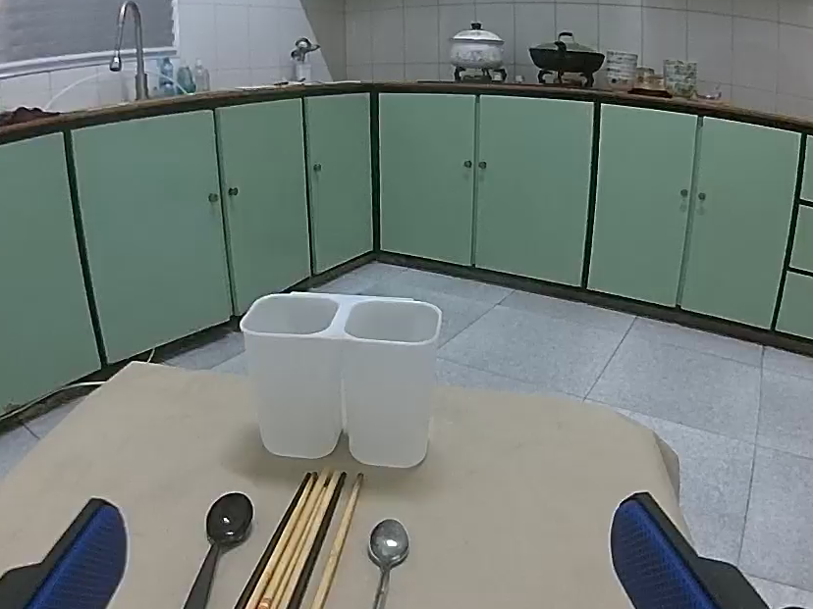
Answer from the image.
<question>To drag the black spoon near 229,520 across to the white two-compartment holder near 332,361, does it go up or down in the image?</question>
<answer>up</answer>
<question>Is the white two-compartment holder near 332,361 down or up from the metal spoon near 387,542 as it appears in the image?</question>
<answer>up</answer>
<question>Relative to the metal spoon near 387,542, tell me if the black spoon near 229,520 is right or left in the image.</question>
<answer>left</answer>
